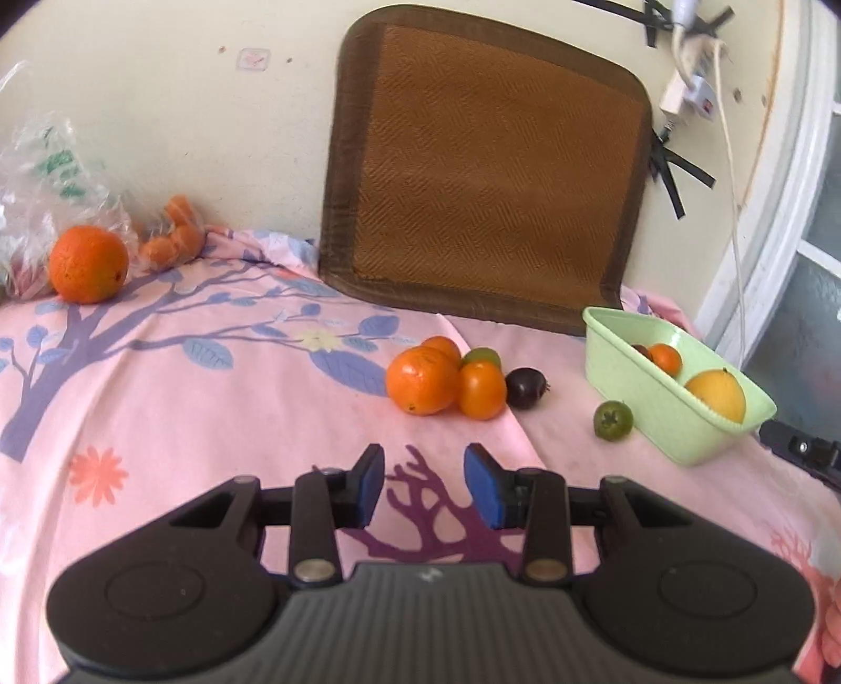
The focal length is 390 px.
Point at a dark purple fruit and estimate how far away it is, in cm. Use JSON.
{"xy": [526, 385], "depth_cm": 24.8}
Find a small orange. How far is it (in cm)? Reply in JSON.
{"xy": [483, 395], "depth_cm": 22.0}
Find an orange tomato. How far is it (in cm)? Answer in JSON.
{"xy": [667, 359], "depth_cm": 34.7}
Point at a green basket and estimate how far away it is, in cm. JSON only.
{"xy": [684, 428], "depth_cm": 22.7}
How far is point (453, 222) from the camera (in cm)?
41.8
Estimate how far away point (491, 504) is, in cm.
10.6
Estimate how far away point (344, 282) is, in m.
0.37
